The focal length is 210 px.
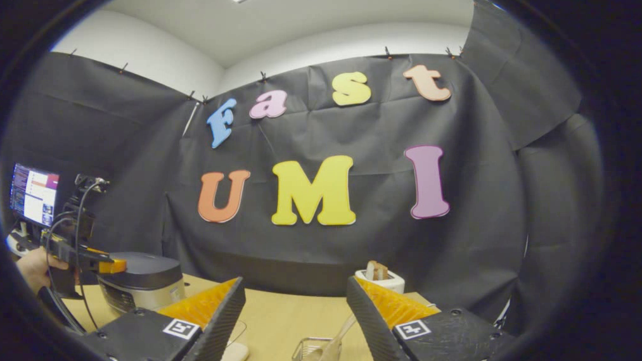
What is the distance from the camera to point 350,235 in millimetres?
724

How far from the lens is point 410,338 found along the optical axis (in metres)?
0.058

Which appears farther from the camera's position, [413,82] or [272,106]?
[272,106]

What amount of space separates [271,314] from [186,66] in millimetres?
3198

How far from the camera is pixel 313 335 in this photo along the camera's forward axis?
40.4cm

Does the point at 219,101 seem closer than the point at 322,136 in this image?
No

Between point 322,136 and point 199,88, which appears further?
point 199,88

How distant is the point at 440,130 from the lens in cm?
72.5

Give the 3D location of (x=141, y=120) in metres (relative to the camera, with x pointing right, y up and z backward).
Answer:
(-1.225, 0.554, -0.999)

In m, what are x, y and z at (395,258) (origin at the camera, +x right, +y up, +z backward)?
(0.276, -0.302, -0.668)

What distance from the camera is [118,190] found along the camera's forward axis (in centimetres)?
82.1

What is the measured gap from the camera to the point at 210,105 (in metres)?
1.409

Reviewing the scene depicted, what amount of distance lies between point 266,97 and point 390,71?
732 millimetres

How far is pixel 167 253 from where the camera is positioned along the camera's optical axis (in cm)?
90.0

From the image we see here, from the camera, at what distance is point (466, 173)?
25.79 inches

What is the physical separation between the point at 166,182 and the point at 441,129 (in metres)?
1.579

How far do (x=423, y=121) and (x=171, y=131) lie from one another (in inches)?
63.04
